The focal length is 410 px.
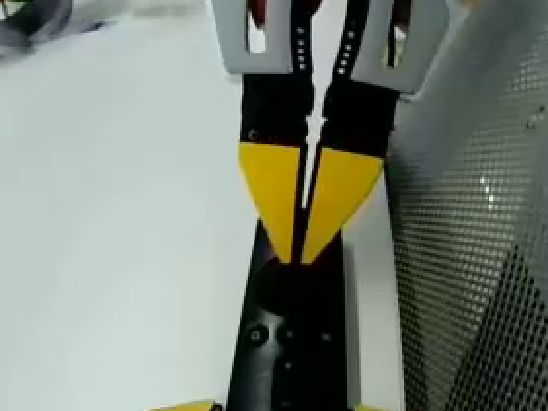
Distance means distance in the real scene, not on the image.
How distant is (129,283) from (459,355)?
5.95 inches

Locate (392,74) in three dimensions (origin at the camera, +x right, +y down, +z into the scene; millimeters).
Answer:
(39, -43, 126)

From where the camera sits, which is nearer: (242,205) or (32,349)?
(32,349)

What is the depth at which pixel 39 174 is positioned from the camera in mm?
242

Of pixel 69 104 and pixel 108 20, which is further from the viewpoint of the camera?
pixel 108 20

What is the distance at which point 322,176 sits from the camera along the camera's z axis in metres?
0.141

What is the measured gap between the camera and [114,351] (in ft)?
0.483

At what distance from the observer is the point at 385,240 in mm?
190

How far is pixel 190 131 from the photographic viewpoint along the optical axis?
0.276 meters

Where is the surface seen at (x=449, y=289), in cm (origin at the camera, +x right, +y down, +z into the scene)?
(8.3, 4.0, 17.9)

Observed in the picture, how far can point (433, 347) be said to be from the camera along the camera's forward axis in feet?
0.576

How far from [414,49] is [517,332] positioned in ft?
0.385

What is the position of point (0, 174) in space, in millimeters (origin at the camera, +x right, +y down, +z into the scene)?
(-193, -22, 244)

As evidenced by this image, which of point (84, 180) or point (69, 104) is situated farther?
point (69, 104)

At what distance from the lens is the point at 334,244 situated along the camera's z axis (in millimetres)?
172

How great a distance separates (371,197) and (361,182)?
0.076 meters

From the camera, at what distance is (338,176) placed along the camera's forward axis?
14.1 cm

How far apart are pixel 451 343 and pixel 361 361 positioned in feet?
0.179

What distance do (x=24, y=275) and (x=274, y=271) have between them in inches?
4.92

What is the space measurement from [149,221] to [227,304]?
0.069m

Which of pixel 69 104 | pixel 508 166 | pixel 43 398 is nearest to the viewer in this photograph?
pixel 43 398

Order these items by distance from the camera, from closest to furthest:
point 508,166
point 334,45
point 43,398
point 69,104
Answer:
point 43,398 → point 508,166 → point 69,104 → point 334,45

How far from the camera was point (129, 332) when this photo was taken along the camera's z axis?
0.509 ft
